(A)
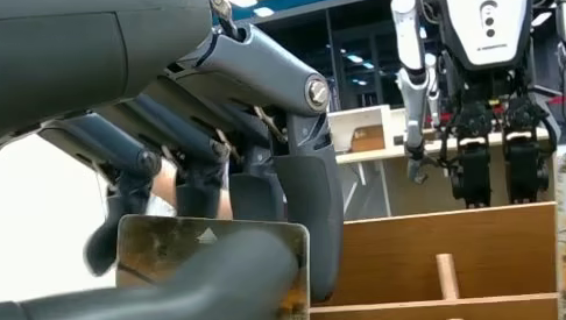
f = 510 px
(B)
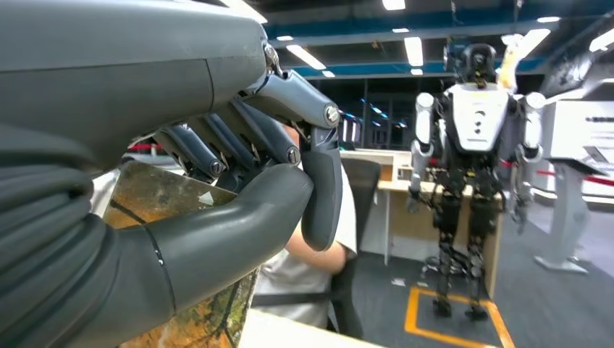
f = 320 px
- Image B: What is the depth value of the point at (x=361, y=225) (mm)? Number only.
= 798
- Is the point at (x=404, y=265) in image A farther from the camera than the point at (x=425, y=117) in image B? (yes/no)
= No
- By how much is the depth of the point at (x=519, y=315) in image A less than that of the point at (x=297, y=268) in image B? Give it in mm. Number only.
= 721
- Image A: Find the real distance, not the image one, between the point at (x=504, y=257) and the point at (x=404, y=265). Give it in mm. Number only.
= 30
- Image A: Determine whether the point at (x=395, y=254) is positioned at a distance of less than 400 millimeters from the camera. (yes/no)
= Yes
